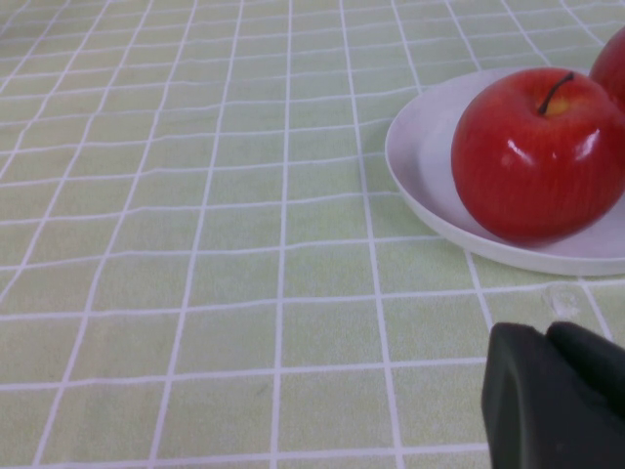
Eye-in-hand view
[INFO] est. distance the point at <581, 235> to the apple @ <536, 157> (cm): 7.2
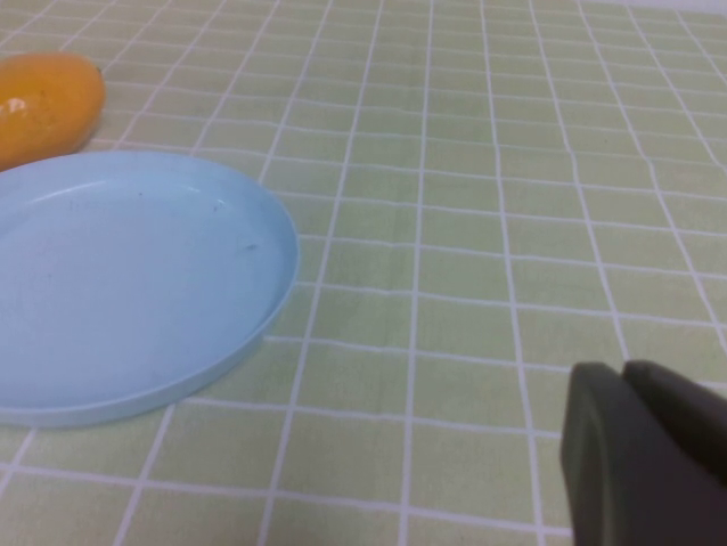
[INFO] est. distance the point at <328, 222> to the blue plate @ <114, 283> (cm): 10.9
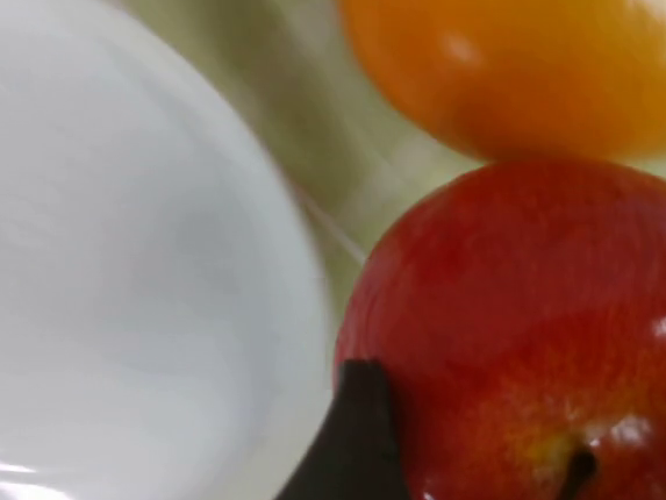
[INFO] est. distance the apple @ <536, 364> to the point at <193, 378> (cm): 13.4
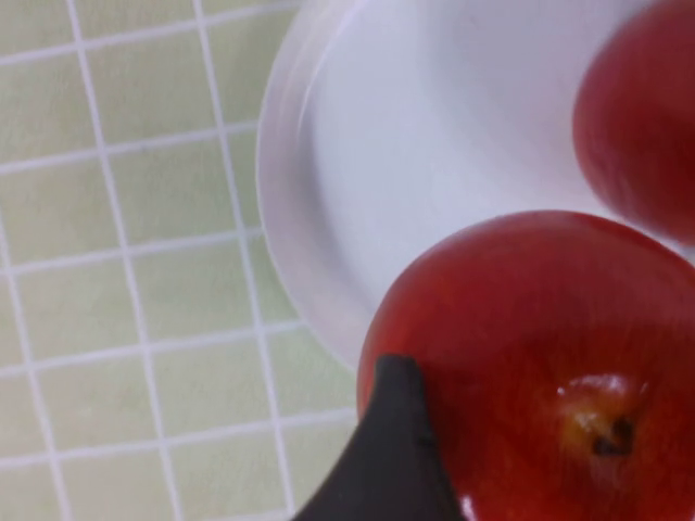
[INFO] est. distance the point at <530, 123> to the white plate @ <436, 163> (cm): 3.8
